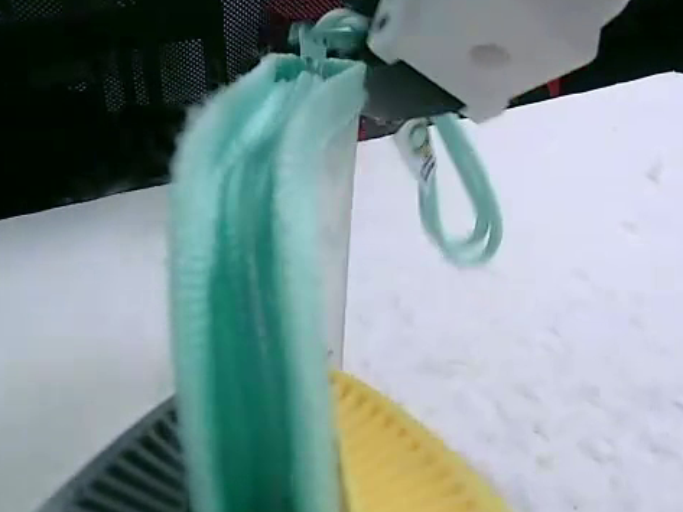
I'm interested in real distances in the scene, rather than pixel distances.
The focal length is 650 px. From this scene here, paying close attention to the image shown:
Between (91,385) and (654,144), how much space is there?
1.634ft

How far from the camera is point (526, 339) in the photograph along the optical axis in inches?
15.05

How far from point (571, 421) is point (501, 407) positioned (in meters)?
0.033

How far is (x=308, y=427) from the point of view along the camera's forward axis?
10.2 centimetres

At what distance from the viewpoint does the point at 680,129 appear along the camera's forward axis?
0.609 m

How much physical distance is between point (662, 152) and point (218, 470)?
570 millimetres

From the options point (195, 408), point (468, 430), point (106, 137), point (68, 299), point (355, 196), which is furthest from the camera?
point (106, 137)

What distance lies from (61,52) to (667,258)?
18.89 inches

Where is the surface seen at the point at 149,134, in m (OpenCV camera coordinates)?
(-0.185, -0.117, 0.618)

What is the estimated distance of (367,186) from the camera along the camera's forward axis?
0.518 m

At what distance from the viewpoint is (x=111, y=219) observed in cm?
47.4

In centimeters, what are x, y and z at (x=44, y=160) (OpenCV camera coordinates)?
(-27.8, -8.9, 59.6)

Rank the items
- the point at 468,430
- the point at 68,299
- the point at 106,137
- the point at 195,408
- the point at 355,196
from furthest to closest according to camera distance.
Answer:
1. the point at 106,137
2. the point at 355,196
3. the point at 68,299
4. the point at 468,430
5. the point at 195,408

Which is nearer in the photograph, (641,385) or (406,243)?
(641,385)

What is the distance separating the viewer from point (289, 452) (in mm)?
101

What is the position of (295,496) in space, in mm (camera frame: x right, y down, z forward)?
(-7, 37, 100)

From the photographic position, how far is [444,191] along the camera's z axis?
51.4cm

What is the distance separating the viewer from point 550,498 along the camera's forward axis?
300 millimetres

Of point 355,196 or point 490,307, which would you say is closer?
point 490,307

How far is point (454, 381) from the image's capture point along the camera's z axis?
1.165 feet

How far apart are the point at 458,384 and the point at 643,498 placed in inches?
3.83

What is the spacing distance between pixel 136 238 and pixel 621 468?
32.8cm

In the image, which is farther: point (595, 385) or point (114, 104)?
point (114, 104)
